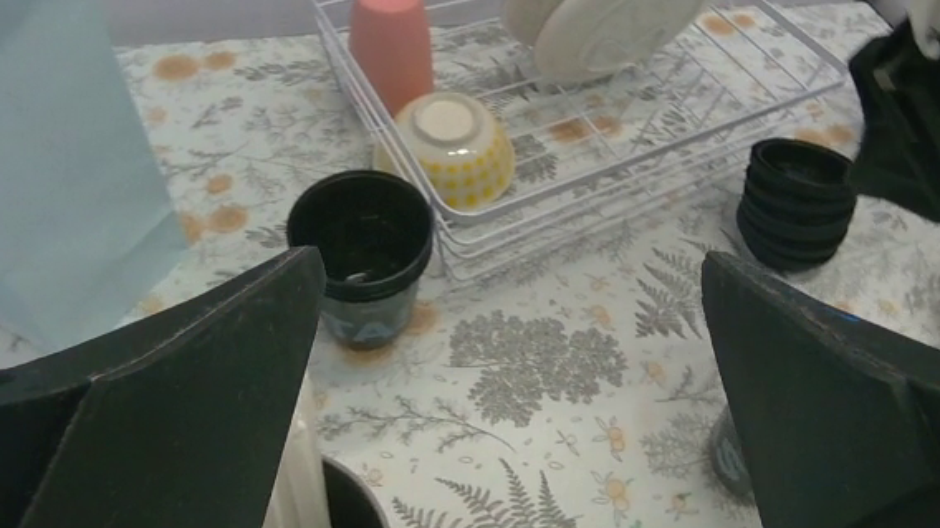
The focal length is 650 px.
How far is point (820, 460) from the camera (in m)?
0.09
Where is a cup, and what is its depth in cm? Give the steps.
Position in the image: (388, 20)
Edge pixels: (349, 47), (429, 42)
Apparent size = √((429 - 349)² + (47 - 42)²) = 80 px
Real size ≈ 6.6 cm
Depth = focal length × real size / apparent size = 650 × 6.6 / 80 = 53.6 cm
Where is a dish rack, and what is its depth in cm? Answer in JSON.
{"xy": [712, 81], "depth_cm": 72.3}
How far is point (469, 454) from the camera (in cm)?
42.7
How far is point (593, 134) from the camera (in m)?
0.64
